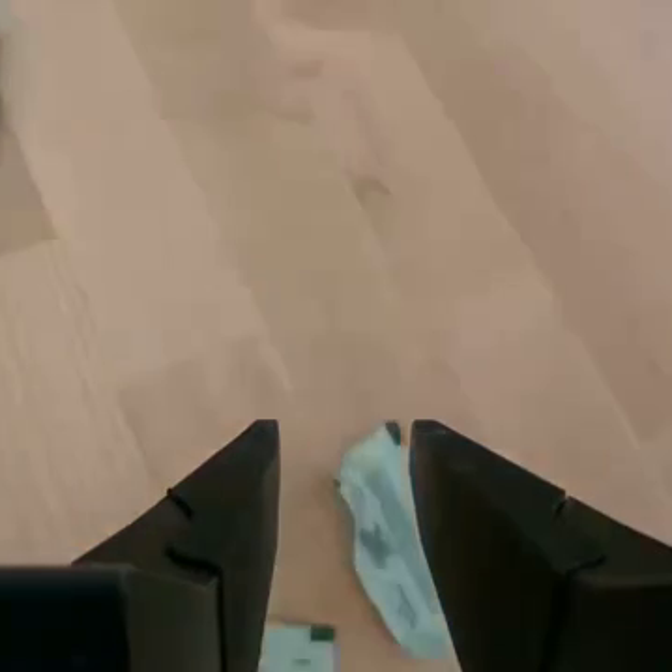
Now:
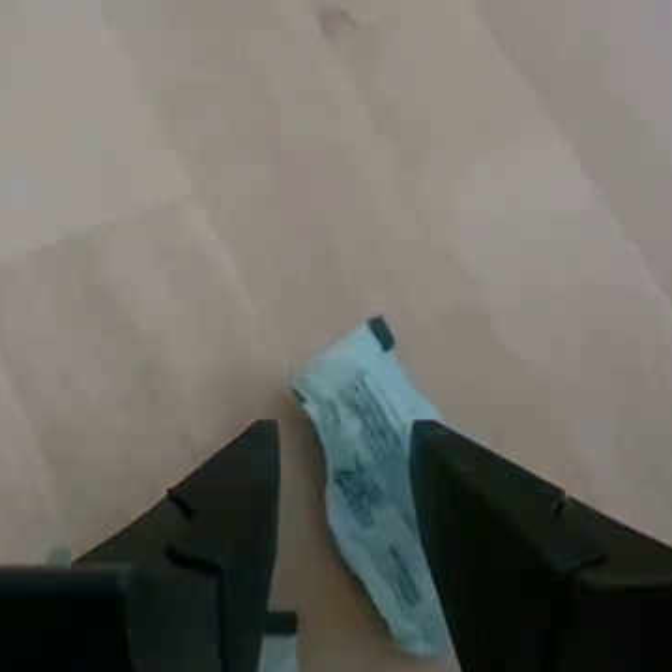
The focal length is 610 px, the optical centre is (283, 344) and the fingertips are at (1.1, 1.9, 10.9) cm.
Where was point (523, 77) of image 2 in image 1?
[512, 226]
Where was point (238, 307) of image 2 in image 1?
[295, 416]
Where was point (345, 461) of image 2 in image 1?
[368, 525]
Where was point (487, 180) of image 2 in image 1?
[478, 311]
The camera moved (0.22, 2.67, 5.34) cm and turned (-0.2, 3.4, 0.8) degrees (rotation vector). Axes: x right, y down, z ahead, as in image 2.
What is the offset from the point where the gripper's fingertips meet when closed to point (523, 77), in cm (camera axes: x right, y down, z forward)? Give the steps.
Match in image 1: (512, 226)
Lens distortion: small
Without the rotation = (512, 226) rotated by (0.2, -3.4, -0.8) degrees = (470, 223)
Parallax in y = 223 - 77 = 146 px
Pixels from centre = 223 - 344 = -121 px
Depth = (focal length * move down - pixels from centre * move ahead) / parallax = (610 * 2.67 - (-121) * 5.34) / 146 = (1628.7 - (-646.14)) / 146 = 2274.84 / 146 = 15.6 cm
Right of the camera = (x - centre x) * depth / focal length = (523 - 283) * 15.6 / 610 = 6.1 cm
Down from the camera = (y - centre y) * depth / focal length = (77 - 344) * 15.6 / 610 = -6.8 cm
Offset = (right, down, depth) - fingertips = (6.1, -6.8, 15.6) - (1.1, 1.9, 10.9) = (5.0, -8.7, 4.7) cm
Between the fingers? no
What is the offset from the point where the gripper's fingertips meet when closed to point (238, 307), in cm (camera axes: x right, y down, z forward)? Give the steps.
Match in image 1: (295, 416)
Lens distortion: small
Without the rotation = (295, 416) rotated by (0.2, -3.4, -0.8) degrees = (260, 414)
Parallax in y = 414 - 307 = 107 px
Pixels from centre = 414 - 344 = 70 px
Depth = (focal length * move down - pixels from centre * move ahead) / parallax = (610 * 2.67 - 70 * 5.34) / 107 = (1628.7 - 373.8) / 107 = 1254.9 / 107 = 11.7 cm
Right of the camera = (x - centre x) * depth / focal length = (238 - 283) * 11.7 / 610 = -0.9 cm
Down from the camera = (y - centre y) * depth / focal length = (307 - 344) * 11.7 / 610 = -0.7 cm
Offset = (right, down, depth) - fingertips = (-0.9, -0.7, 11.7) - (1.1, 1.9, 10.9) = (-2.0, -2.6, 0.8) cm
Between the fingers? no
